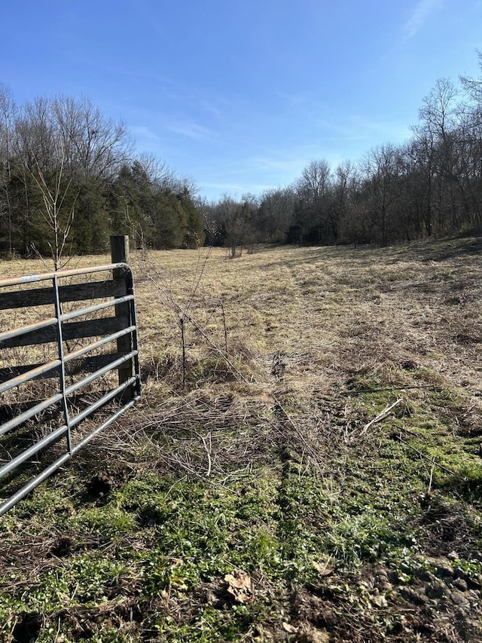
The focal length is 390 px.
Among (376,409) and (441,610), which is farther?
(376,409)

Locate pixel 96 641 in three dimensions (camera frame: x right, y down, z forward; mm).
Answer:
(-646, 1434, 1752)

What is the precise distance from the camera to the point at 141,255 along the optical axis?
5.77 meters

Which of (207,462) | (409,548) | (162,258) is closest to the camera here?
(409,548)

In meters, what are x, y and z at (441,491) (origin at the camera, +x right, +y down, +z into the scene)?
(1.44, 1.22, 2.80)

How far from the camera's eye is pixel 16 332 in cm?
243

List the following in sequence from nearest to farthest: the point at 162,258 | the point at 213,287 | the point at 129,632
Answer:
the point at 129,632 < the point at 213,287 < the point at 162,258

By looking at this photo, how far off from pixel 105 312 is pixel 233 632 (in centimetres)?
729

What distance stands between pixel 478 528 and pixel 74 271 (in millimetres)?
3354

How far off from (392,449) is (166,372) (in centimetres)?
295

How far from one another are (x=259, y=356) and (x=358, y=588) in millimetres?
4216

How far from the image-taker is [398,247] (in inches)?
1074

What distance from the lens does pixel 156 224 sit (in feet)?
121

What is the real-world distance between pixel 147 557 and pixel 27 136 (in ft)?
107

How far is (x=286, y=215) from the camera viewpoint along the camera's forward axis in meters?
65.6

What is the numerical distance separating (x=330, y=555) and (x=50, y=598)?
1.50 meters

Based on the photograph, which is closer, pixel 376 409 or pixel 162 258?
pixel 376 409

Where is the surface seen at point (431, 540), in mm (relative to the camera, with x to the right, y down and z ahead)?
(1144, 1314, 2352)

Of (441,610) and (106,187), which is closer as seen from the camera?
(441,610)

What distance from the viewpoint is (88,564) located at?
7.18ft

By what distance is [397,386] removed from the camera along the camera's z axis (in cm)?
473

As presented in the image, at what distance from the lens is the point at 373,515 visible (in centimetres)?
256

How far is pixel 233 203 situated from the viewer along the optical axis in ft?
139
